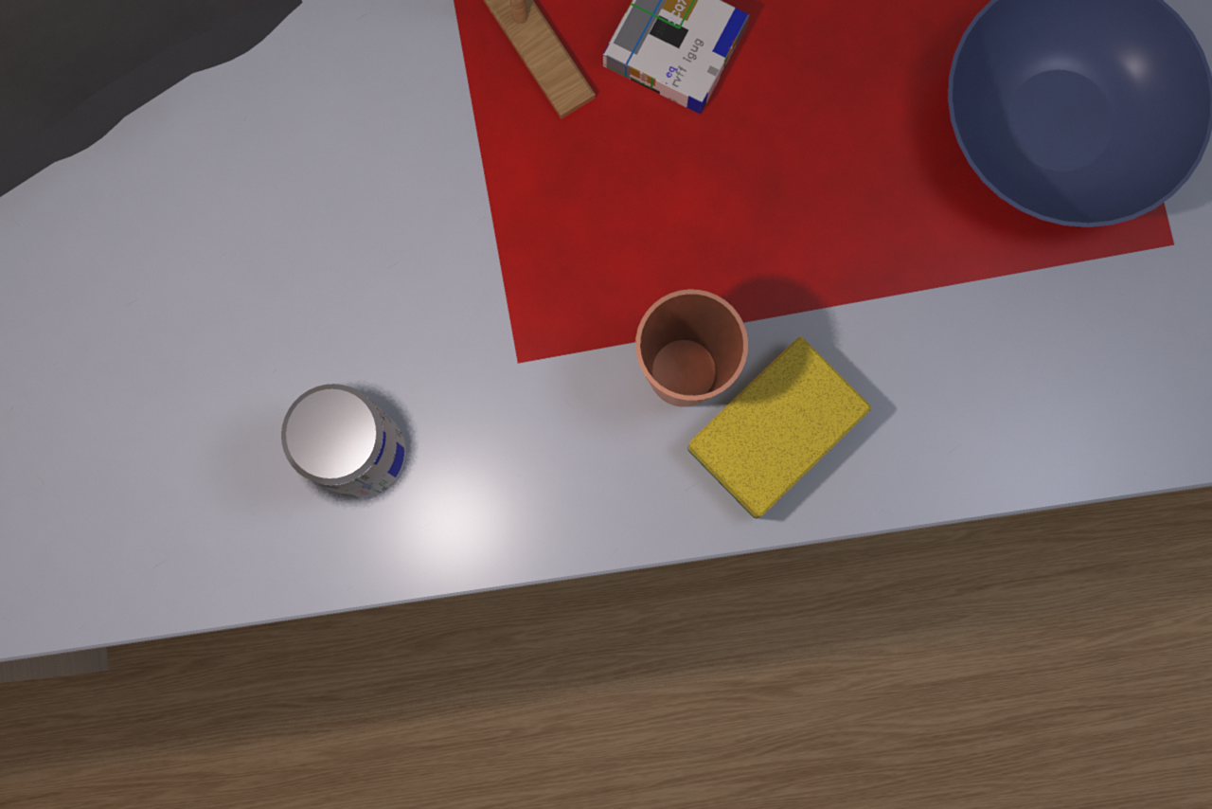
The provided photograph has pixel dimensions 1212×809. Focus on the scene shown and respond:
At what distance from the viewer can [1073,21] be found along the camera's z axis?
114.4cm

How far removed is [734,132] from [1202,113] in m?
0.332

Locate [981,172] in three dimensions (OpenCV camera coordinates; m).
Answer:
(0.264, -0.163, 1.093)

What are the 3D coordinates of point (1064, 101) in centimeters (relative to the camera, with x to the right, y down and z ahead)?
(34.0, -22.4, 115.3)

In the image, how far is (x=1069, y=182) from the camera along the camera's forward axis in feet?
3.751

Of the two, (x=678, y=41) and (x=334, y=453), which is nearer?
(x=334, y=453)

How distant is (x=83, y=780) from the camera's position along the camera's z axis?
5.554 feet

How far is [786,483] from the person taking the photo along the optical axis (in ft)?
3.563

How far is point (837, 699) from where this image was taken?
1702 millimetres

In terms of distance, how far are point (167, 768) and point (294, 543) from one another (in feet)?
2.292

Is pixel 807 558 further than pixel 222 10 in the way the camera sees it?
Yes

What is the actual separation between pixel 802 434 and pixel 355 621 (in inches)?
30.73

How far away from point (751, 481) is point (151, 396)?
1.438 feet

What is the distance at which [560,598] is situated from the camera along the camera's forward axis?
5.636 feet

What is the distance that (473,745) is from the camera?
1697 mm

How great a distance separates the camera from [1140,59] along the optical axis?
3.744ft

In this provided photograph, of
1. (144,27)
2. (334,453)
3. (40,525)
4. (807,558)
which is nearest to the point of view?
(144,27)

